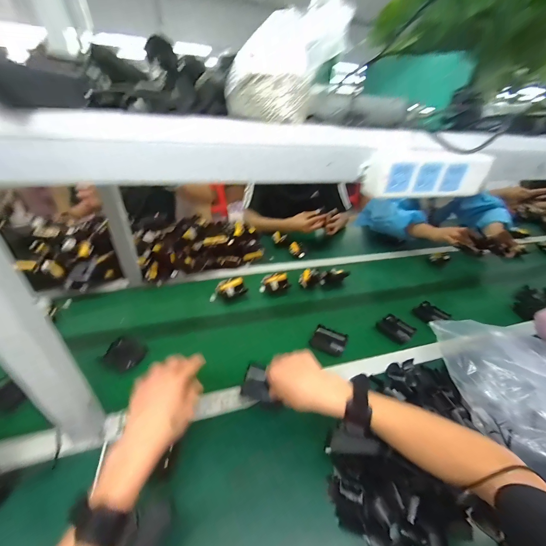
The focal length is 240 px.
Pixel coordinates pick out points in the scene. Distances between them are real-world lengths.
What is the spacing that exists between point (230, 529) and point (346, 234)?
1.129m

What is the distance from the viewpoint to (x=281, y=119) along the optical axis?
0.891 ft

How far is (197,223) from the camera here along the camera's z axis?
2.646 ft

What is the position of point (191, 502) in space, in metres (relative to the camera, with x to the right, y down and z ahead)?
(-0.127, 0.356, 0.379)

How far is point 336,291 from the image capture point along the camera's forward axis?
2.637 ft

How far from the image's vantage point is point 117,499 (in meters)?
0.256

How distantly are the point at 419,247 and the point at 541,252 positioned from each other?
1.949 feet

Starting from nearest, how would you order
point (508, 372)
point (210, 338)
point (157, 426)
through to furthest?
point (157, 426)
point (508, 372)
point (210, 338)

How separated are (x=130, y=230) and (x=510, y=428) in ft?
2.852

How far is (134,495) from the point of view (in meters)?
0.268

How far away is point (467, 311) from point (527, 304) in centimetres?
16.4

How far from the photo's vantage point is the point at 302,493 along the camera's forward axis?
1.386 ft

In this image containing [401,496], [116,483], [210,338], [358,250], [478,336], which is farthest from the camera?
[358,250]

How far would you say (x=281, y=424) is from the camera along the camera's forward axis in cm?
47.8

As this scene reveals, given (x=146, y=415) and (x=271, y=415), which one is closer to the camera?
(x=146, y=415)

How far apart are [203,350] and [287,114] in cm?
56.2

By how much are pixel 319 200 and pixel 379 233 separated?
31.5 cm

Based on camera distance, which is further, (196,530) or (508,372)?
(508,372)

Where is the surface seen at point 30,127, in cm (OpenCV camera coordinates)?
(-21.1, -12.7, 21.2)

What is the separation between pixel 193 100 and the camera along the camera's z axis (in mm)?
355

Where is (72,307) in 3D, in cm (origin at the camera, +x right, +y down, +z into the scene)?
(-59.5, 10.1, 72.3)

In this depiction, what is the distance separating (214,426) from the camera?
454 mm

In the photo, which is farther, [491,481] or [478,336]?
[478,336]
